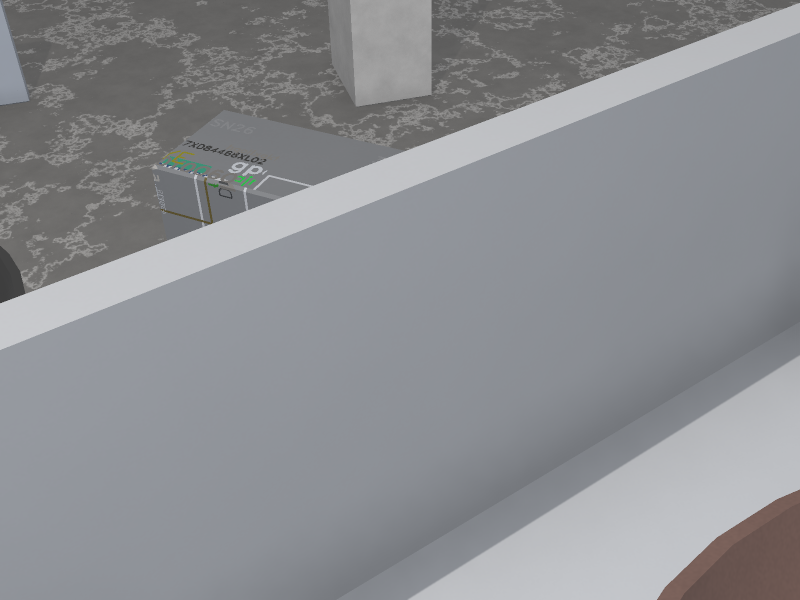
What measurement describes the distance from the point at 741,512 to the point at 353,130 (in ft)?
5.760

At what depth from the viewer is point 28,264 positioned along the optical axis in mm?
1633

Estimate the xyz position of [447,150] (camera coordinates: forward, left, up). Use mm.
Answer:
(198, -10, 31)

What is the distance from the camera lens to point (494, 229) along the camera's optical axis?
20.9 cm

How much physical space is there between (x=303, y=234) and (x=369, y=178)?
0.069 ft

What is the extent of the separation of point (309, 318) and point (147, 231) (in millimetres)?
1576

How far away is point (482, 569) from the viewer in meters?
0.256

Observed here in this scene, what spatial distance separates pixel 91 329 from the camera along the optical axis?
161 mm

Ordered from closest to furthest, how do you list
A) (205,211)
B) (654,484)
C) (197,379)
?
(197,379) < (205,211) < (654,484)

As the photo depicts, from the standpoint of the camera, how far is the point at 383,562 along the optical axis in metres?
0.254

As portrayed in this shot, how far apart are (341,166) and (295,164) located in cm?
1.2

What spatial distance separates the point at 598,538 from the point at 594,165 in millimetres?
107

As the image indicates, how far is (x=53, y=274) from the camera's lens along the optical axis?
63.36 inches

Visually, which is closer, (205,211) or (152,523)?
(152,523)

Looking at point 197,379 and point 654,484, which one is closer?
point 197,379

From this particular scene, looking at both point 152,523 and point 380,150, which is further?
point 380,150

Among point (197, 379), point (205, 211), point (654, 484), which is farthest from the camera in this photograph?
point (654, 484)

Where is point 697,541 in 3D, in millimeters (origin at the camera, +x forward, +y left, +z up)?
(262, -81, -66)

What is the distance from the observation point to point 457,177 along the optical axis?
0.193 meters

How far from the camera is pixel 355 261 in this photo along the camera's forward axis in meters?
0.189

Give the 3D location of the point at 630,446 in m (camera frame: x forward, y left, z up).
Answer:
(0.289, -0.069, -0.044)

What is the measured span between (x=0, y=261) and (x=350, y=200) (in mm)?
174

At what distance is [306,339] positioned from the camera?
0.631 ft
